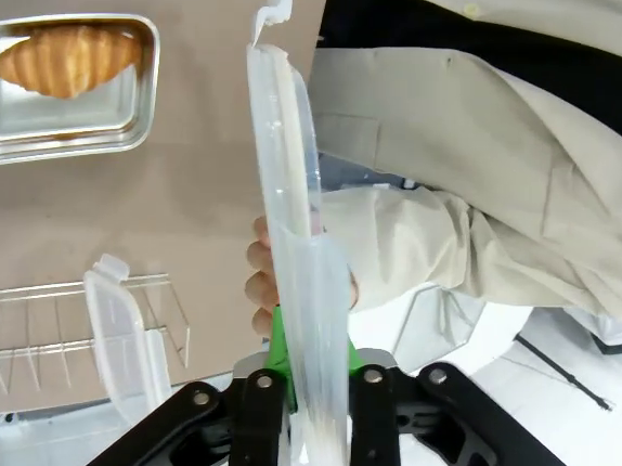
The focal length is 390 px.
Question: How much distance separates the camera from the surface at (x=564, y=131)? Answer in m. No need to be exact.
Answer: 0.29

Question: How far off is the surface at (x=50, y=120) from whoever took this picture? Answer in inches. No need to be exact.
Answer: 13

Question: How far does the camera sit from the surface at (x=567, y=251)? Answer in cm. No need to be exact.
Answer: 33

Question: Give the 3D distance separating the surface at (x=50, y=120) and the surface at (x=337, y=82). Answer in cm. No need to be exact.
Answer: 33

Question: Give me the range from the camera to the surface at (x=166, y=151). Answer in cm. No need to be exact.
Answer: 40

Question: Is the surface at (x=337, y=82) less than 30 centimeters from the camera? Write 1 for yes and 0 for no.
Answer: 0

